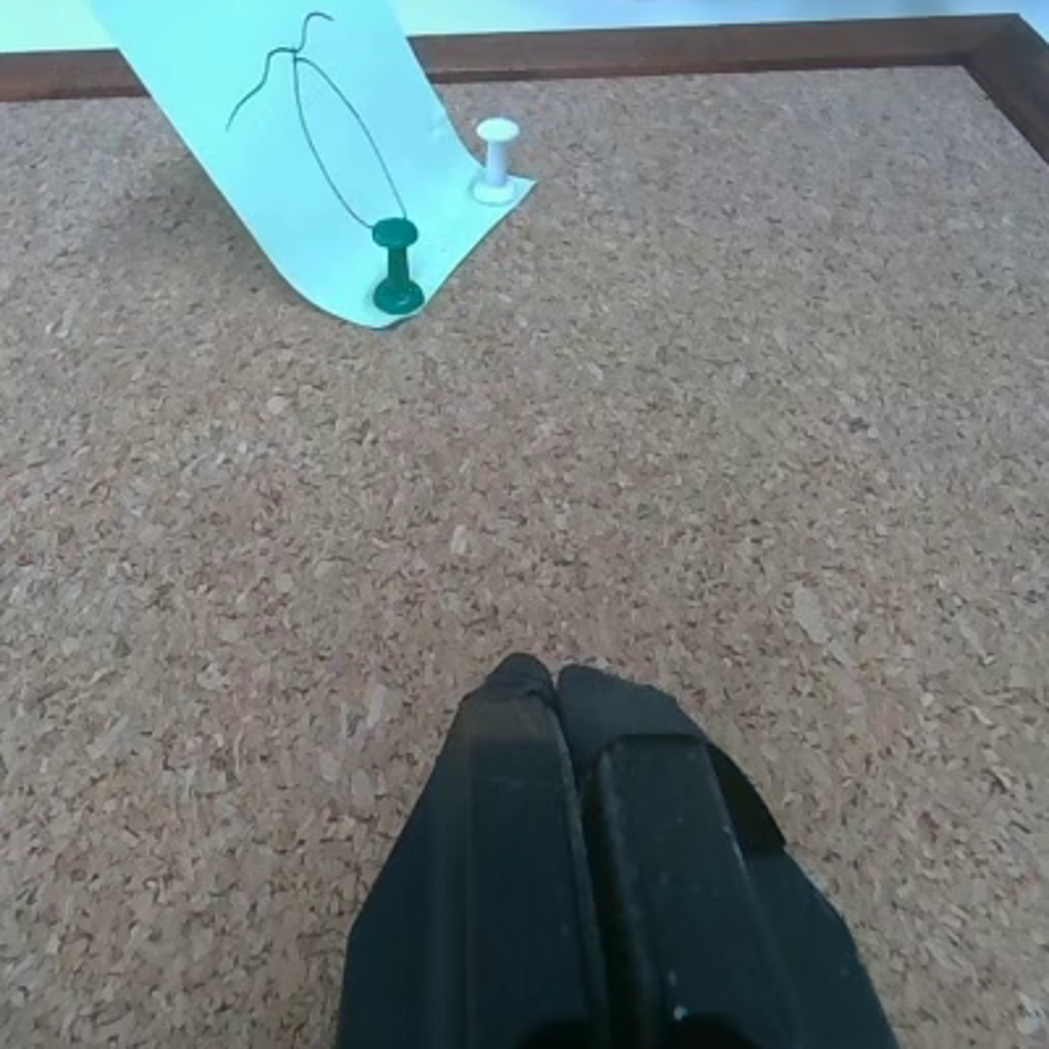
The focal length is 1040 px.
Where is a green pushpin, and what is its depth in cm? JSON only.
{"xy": [399, 295], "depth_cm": 15.8}
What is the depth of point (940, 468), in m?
0.13
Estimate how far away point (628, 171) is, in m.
0.18
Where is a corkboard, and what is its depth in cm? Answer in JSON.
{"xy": [79, 580], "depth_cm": 12.3}
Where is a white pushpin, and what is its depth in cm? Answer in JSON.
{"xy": [494, 187], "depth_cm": 17.7}
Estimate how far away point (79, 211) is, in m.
0.18
